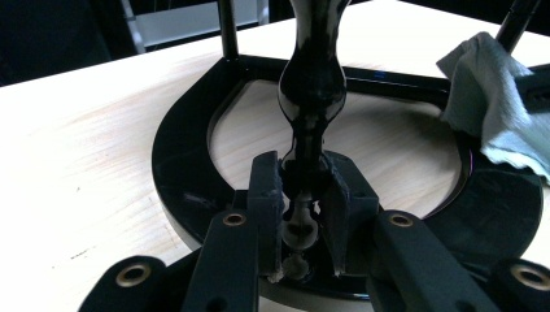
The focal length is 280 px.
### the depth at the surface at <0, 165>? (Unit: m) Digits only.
0.206

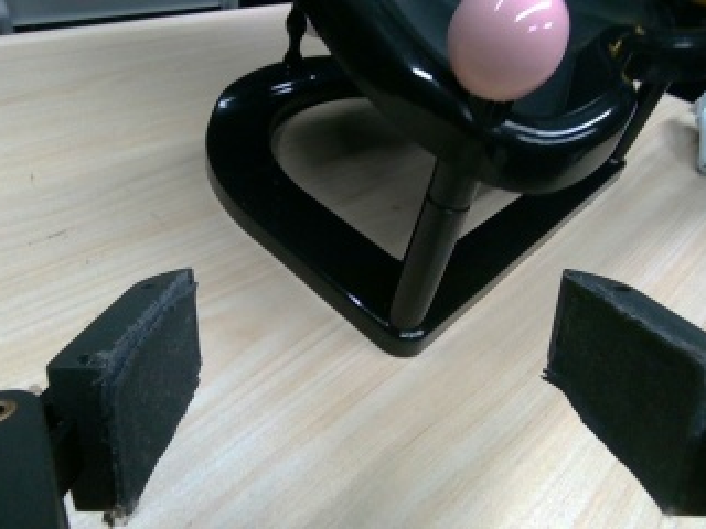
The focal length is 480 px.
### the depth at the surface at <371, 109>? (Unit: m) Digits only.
0.379

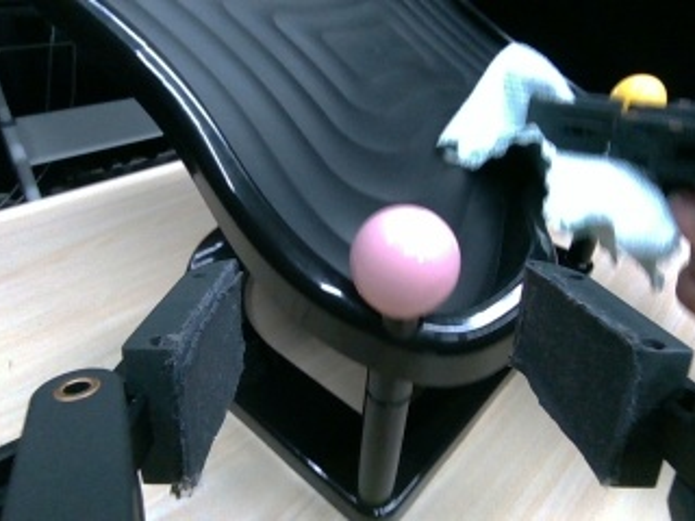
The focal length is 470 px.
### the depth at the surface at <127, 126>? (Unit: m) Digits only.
1.654

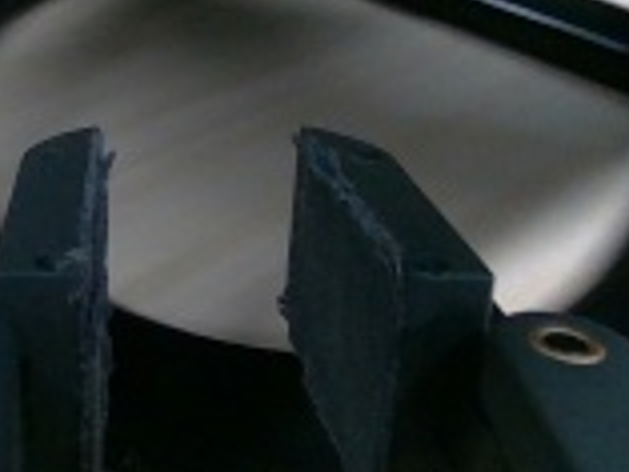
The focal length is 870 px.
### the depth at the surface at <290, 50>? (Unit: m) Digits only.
0.279

